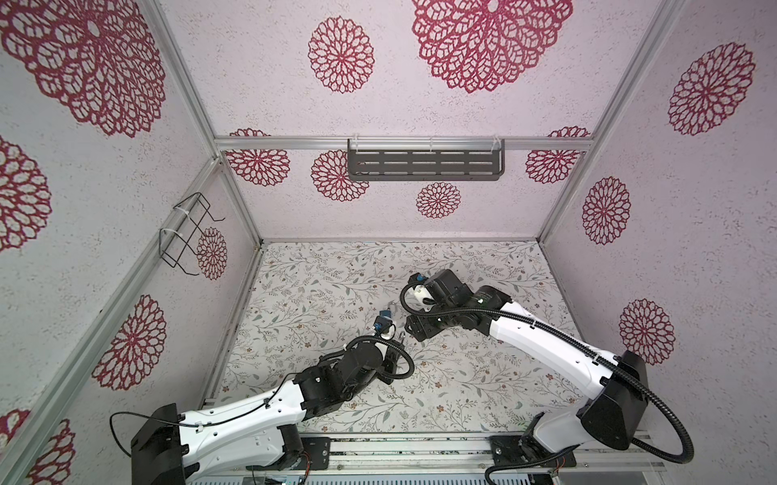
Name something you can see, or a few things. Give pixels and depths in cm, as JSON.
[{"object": "aluminium base rail", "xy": [456, 453], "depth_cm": 76.6}]
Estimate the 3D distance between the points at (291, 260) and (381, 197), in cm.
42.1
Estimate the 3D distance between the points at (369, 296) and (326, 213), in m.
0.38
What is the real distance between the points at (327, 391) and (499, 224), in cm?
98.1
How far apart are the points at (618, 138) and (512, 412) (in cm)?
84.5
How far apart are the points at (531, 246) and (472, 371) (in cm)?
61.2
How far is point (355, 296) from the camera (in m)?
1.07
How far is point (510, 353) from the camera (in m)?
0.92
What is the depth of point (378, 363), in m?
0.56
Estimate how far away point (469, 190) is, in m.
1.11
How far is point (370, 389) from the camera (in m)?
0.86
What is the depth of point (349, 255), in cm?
119.1
